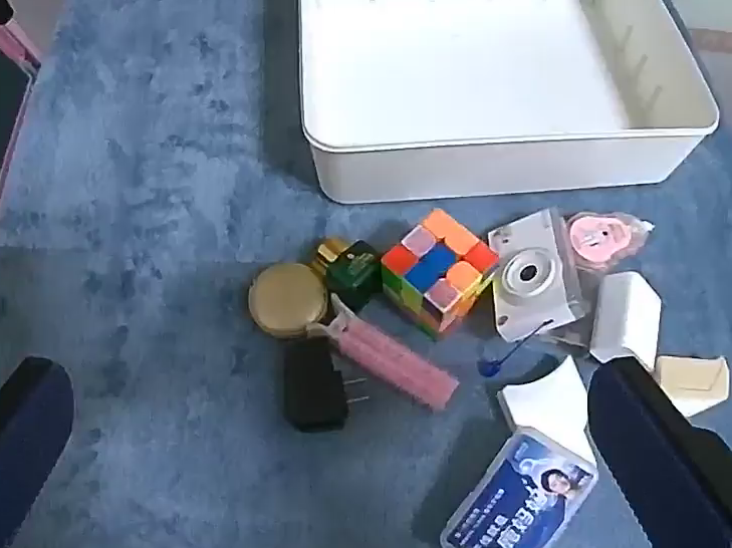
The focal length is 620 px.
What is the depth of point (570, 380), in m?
0.364
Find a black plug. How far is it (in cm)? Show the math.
Location: (315, 387)
Opposite edges: (281, 385), (343, 385)
Apparent span = 343 - 281 = 62 px
True span ≈ 3.9 cm
Distance = focal length × true span / apparent span = 620 × 3.9 / 62 = 39.0 cm
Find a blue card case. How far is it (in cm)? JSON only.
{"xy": [519, 511], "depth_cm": 30.4}
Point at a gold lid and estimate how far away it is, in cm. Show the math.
Location: (288, 300)
Opposite edges: (247, 303), (327, 298)
Apparent span = √((327 - 247)² + (303 - 298)²) = 80 px
True span ≈ 5.4 cm
Distance = focal length × true span / apparent span = 620 × 5.4 / 80 = 41.9 cm
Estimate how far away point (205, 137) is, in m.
0.501
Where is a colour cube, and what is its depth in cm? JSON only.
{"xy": [439, 272], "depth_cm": 37.4}
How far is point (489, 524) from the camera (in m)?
0.306
